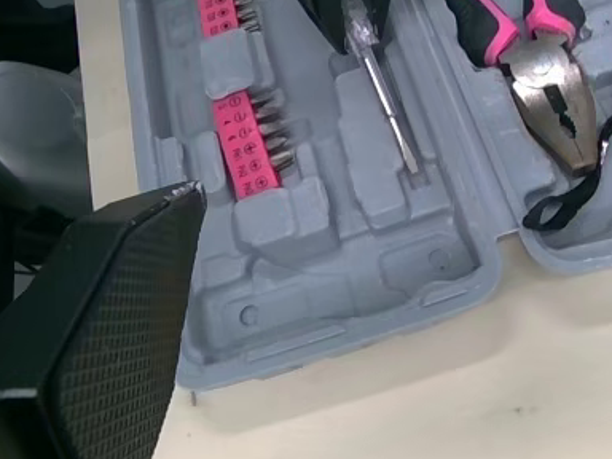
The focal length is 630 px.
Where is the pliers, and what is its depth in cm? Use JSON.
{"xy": [553, 98], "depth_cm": 23.0}
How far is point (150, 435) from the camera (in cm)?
7.5
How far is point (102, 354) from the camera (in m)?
0.06
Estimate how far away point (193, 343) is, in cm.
21.7
